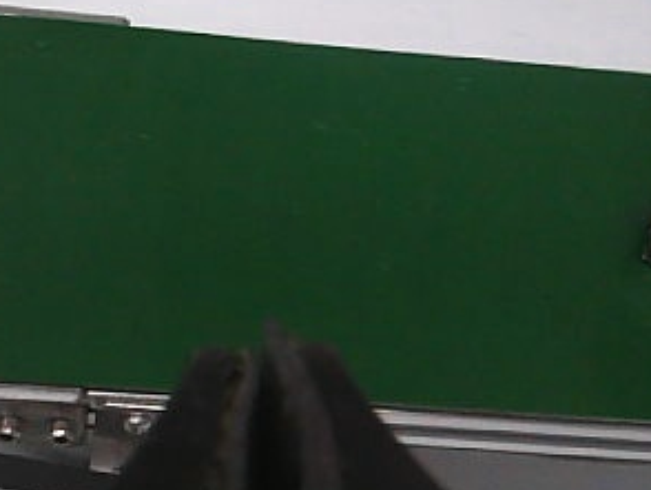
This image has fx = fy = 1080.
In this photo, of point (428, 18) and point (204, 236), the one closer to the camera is point (204, 236).
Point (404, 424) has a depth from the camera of 32.9 centimetres.
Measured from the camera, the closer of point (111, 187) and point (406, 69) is point (111, 187).
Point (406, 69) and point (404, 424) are 14.2 centimetres apart.
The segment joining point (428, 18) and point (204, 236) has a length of 23.0 centimetres.
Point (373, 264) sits 35.3 centimetres from the camera.
